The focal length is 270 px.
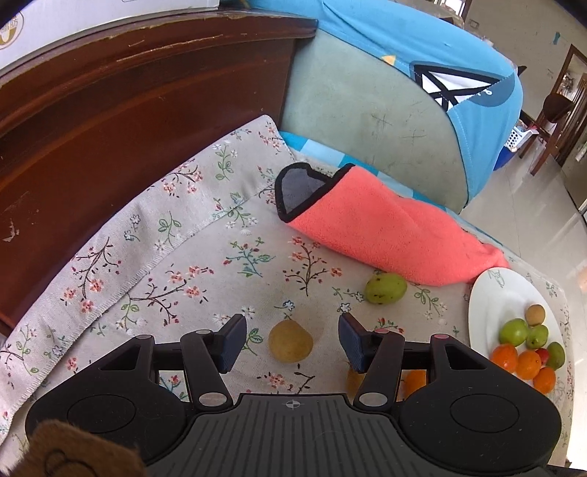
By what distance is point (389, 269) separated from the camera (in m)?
0.242

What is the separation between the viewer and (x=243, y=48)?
0.219m

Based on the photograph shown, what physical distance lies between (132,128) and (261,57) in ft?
0.573

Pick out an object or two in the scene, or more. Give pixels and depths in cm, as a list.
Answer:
- brown longan (290, 341): 17.2 cm

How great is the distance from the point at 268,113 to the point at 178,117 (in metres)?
0.170

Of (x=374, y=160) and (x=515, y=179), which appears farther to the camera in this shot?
(x=515, y=179)

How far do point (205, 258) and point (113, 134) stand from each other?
12.9 centimetres

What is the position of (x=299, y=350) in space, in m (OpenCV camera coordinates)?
(0.003, 0.063, 0.173)

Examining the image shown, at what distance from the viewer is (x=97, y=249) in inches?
6.72

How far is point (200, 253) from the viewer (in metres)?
0.226

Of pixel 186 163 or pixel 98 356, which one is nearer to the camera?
pixel 98 356

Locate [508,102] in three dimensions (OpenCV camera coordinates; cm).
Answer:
(25.9, -18.4, 21.8)

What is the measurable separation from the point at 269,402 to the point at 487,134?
1.208 feet

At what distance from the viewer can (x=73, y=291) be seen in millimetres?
152

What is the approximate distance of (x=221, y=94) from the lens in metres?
0.241

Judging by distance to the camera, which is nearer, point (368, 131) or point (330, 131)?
point (368, 131)

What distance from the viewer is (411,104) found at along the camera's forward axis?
29.2 cm

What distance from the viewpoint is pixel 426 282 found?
0.805 ft
